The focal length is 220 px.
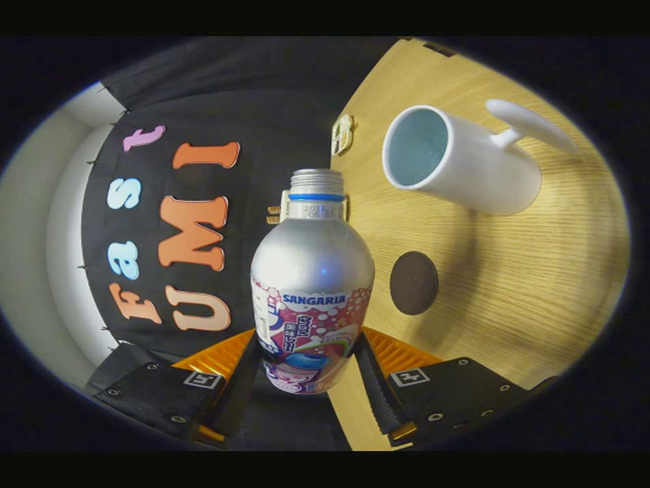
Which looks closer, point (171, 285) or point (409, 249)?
point (409, 249)

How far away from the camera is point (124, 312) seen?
74.6 cm

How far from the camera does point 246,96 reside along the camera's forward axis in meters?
0.672

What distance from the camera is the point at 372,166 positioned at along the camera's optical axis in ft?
1.125

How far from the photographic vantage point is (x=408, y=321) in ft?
0.749

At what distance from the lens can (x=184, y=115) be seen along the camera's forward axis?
63.7 cm

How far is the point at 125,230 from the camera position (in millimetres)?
683

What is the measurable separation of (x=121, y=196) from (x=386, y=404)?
1126 mm

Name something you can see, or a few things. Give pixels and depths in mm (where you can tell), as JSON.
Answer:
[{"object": "tabletop", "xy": [525, 291]}, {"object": "coaster", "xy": [414, 282], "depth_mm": 231}, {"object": "cup", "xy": [460, 159]}, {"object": "bottle", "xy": [311, 284], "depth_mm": 90}]

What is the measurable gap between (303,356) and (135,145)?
1.112 meters

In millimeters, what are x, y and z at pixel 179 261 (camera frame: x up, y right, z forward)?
(-78, -606, 780)

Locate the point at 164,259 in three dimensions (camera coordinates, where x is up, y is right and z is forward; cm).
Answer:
(-7.1, -67.5, 76.2)

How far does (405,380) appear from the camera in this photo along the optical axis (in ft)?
0.218

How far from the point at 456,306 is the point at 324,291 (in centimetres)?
14.4

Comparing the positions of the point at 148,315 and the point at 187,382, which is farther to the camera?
the point at 148,315

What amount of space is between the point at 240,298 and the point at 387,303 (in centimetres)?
76.4

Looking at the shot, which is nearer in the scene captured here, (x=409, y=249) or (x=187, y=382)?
(x=187, y=382)

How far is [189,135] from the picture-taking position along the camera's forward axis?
669 mm
